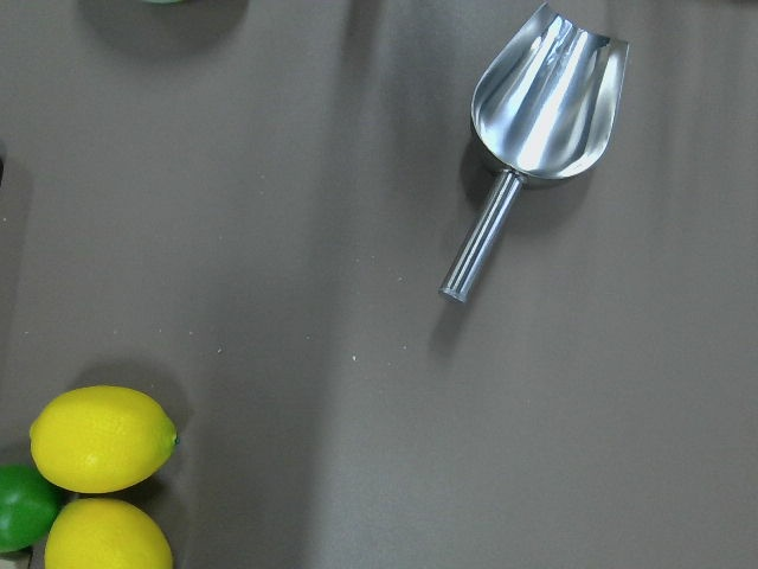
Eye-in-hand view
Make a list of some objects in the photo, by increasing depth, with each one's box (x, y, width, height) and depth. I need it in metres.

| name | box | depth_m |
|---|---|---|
| yellow lemon | [45, 498, 128, 71] | 0.331 |
| yellow lemon | [30, 385, 148, 108] | 0.334 |
| green object | [0, 465, 64, 89] | 0.346 |
| metal scoop | [439, 4, 190, 298] | 0.392 |

